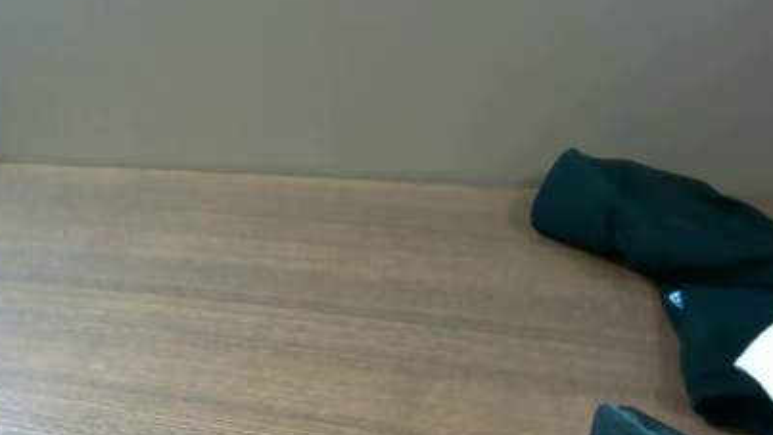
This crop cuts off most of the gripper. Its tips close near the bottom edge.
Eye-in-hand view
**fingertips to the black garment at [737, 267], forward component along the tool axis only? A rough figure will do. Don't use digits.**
twenty-seven centimetres

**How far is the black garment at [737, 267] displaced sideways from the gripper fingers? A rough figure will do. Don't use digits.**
twenty-eight centimetres to the right

